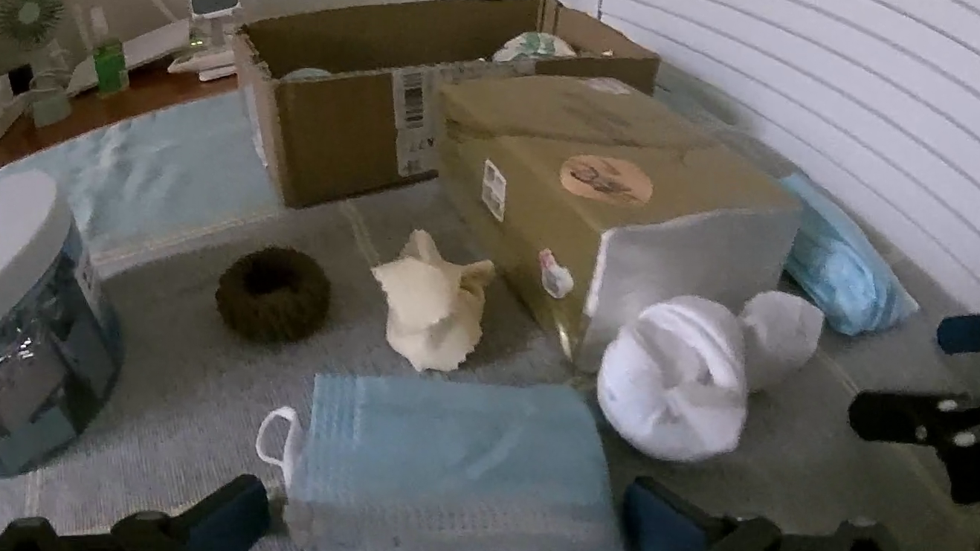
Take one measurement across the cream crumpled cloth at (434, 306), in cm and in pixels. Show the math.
Real size ≈ 3.9 cm
Opposite edges: (374, 279), (481, 328)
Size in pixels = √((481 − 374)² + (328 − 279)²) = 118 px
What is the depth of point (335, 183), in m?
0.259
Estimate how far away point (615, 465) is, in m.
0.159
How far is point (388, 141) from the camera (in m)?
0.253
